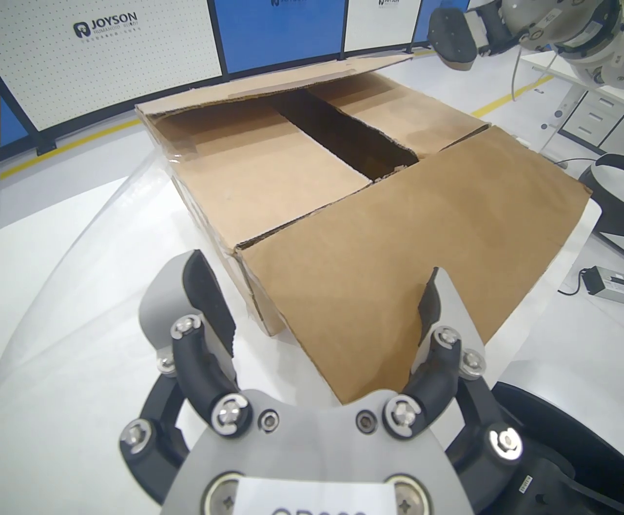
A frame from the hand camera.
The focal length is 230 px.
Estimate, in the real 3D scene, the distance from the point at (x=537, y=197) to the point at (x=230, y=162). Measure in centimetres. 25.3 cm
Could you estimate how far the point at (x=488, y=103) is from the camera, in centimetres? 230.3 cm
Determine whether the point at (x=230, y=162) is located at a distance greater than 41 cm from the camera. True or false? false
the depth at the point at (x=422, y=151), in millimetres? 210 mm
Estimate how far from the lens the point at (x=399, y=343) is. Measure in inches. 4.4 in
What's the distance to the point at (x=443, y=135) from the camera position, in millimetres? 227 mm
